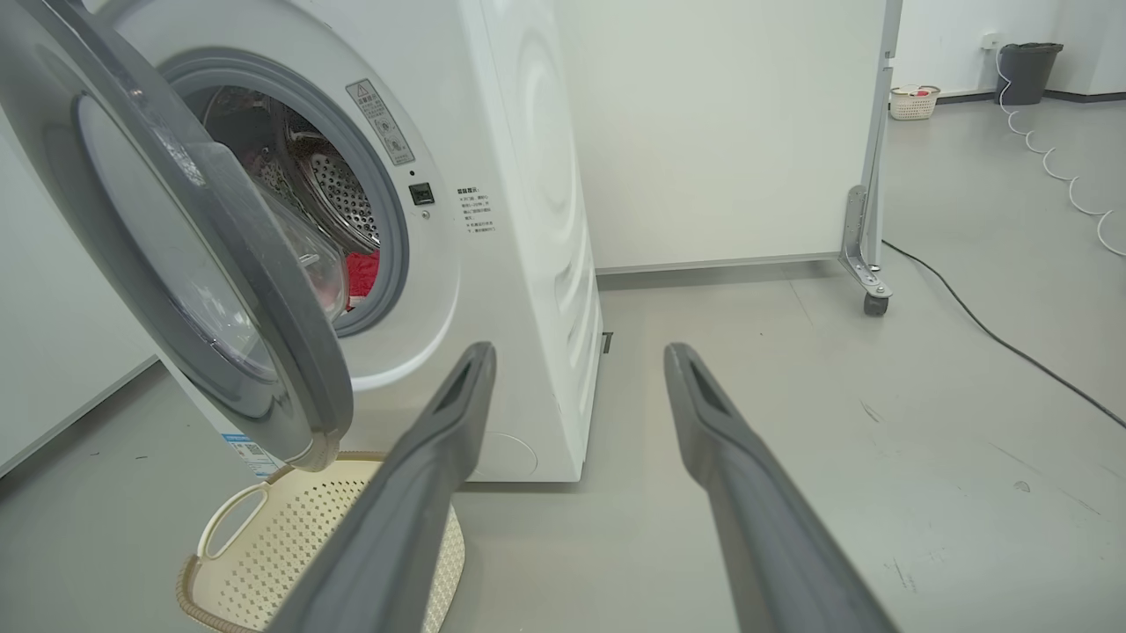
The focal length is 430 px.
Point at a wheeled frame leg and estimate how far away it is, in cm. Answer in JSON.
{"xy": [854, 262], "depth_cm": 93.3}
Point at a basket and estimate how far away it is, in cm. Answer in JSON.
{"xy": [236, 581], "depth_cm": 50.9}
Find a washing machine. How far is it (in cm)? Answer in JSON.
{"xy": [349, 124], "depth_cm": 39.9}
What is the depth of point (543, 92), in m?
0.558
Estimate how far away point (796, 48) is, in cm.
76.4
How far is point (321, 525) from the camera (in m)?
0.626
